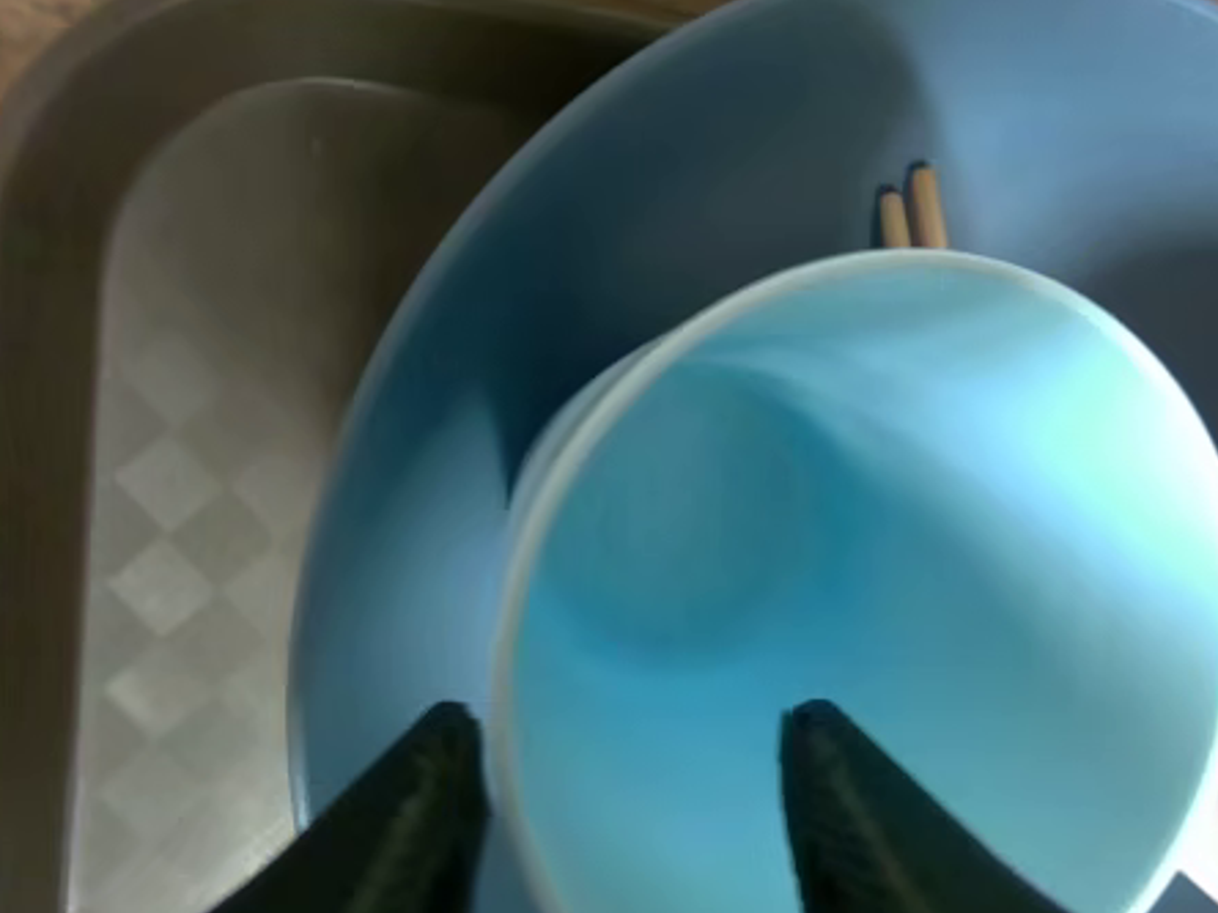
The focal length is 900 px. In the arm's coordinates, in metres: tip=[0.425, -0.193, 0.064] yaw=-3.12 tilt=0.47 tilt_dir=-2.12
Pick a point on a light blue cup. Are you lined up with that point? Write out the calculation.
Light blue cup: at (892, 571)
Where the gripper would land: (535, 622)
Offset right in the image: about 0.049 m
Offset up in the image: about 0.011 m
Image right, in the arm's axes = (cos(yaw), sin(yaw)) = (cos(-3.12), sin(-3.12)) = (-1.000, -0.022)
Image up, in the arm's axes = (-sin(yaw), cos(yaw)) = (0.022, -1.000)
Move = offset right * image right + offset up * image up = 0.049 * (-1.000, -0.022) + 0.011 * (0.022, -1.000) = (-0.049, -0.012) m
Goal = tip + move = (0.425, -0.193) + (-0.049, -0.012) = (0.376, -0.205) m
Length of the move = sqrt((-0.049)^2 + (-0.012)^2) = 0.050 m
Lined up (within 0.02 m)? 0.050 >= 0.02, so no
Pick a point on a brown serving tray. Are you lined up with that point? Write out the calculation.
Brown serving tray: at (100, 376)
Where the gripper would land: (535, 622)
Offset right in the image: about -0.067 m
Offset up in the image: about 0.038 m
Image right, in the arm's axes = (cos(yaw), sin(yaw)) = (cos(-3.12), sin(-3.12)) = (-1.000, -0.022)
Image up, in the arm's axes = (-sin(yaw), cos(yaw)) = (0.022, -1.000)
Move = offset right * image right + offset up * image up = -0.067 * (-1.000, -0.022) + 0.038 * (0.022, -1.000) = (0.068, -0.037) m
Goal = tip + move = (0.425, -0.193) + (0.068, -0.037) = (0.493, -0.230) m
Length of the move = sqrt(0.068^2 + (-0.037)^2) = 0.077 m
Lined up (within 0.02 m)? 0.077 >= 0.02, so no
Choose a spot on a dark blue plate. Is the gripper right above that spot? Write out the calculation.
Dark blue plate: at (560, 324)
Where the gripper would land: (535, 622)
Offset right in the image: about 0.001 m
Offset up in the image: about 0.047 m
Image right, in the arm's axes = (cos(yaw), sin(yaw)) = (cos(-3.12), sin(-3.12)) = (-1.000, -0.022)
Image up, in the arm's axes = (-sin(yaw), cos(yaw)) = (0.022, -1.000)
Move = offset right * image right + offset up * image up = 0.001 * (-1.000, -0.022) + 0.047 * (0.022, -1.000) = (0.000, -0.047) m
Goal = tip + move = (0.425, -0.193) + (0.000, -0.047) = (0.425, -0.240) m
Length of the move = sqrt(0.000^2 + (-0.047)^2) = 0.047 m
Lined up (within 0.02 m)? 0.047 >= 0.02, so no
